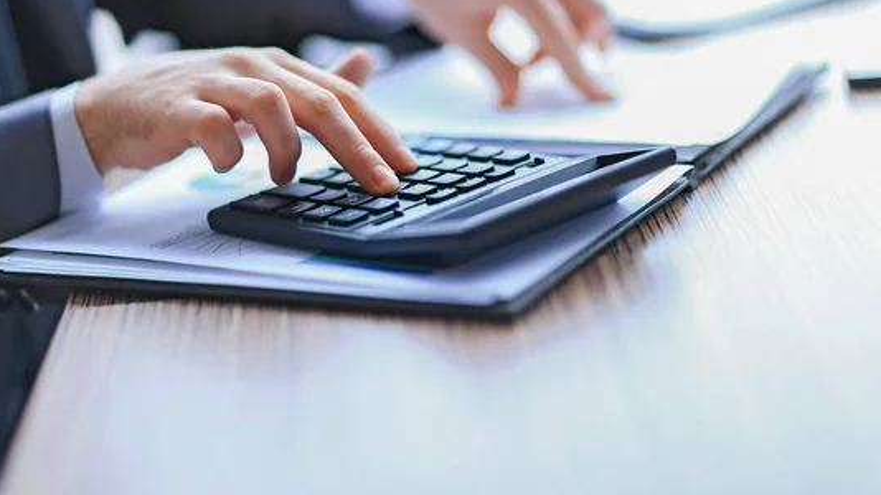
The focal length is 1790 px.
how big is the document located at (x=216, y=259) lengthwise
26.6 cm.
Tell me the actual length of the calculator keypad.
13.5 cm.
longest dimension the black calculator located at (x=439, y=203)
18.2 cm.
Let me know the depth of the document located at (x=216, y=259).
68.9 cm.
